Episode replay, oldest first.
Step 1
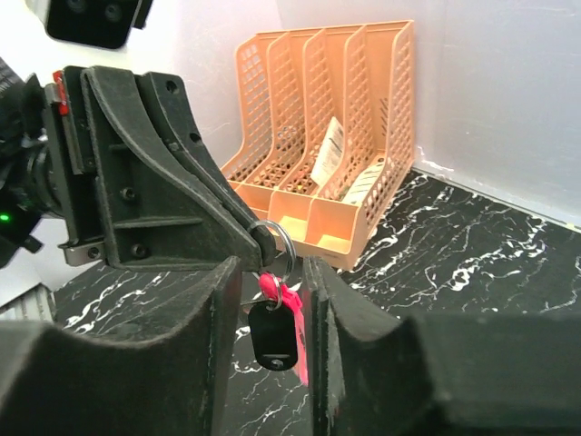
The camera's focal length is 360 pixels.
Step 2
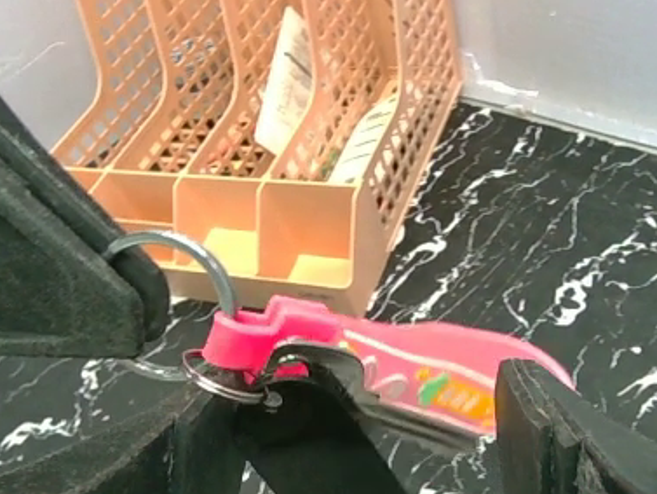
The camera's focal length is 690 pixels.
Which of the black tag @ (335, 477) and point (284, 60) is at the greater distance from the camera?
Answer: Point (284, 60).
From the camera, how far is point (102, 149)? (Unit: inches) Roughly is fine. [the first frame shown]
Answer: 7 inches.
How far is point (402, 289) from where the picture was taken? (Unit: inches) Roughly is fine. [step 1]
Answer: 21 inches.
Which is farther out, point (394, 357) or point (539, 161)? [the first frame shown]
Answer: Point (539, 161).
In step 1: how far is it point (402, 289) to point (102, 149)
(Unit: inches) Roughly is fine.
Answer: 18 inches.
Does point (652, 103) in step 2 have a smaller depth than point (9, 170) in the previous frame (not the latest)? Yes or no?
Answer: No.
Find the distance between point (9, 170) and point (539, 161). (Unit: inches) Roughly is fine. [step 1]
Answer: 26 inches.
